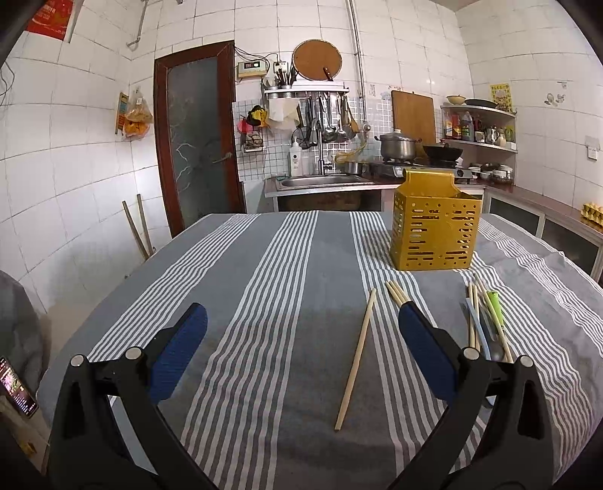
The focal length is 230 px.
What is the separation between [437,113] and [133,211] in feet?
8.803

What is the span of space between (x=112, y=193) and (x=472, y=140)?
9.345ft

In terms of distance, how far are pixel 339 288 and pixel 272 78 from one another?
5.256 ft

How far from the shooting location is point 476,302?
0.829 feet

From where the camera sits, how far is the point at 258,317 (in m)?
0.288

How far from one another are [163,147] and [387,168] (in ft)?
5.256

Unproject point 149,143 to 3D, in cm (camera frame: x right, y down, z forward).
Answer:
(-117.1, -75.1, 139.8)

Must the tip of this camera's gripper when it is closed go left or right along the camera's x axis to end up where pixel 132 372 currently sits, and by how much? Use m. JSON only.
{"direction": "left", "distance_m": 0.056}

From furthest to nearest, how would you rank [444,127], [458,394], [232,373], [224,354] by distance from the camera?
1. [444,127]
2. [224,354]
3. [232,373]
4. [458,394]

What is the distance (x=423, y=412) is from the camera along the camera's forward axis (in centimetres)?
14.0

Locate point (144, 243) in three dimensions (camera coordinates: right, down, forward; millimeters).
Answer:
(-1247, 22, 1558)

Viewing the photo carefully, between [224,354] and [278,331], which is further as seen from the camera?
[278,331]

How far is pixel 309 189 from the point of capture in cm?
112.4

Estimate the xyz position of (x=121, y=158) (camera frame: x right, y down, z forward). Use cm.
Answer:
(-131.7, -59.7, 124.6)

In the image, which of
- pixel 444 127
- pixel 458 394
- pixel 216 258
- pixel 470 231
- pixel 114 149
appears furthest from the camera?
pixel 444 127

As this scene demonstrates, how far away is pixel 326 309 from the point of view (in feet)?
0.978

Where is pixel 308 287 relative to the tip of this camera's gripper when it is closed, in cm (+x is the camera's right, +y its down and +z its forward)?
(1.2, 3.6, 21.7)

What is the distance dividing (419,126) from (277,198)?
1.394m

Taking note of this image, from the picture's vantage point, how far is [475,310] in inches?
9.50

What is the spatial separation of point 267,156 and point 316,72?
0.751 metres

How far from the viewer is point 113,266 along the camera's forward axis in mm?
1155

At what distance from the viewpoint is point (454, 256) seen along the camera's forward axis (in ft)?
1.146

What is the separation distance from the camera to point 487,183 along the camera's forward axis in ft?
4.293

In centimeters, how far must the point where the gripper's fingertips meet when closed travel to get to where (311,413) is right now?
11.7

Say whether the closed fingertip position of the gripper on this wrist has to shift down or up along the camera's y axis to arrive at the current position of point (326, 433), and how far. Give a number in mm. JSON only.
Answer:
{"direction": "down", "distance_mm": 121}

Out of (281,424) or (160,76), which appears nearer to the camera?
(281,424)

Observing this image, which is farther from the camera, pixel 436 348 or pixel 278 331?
pixel 278 331
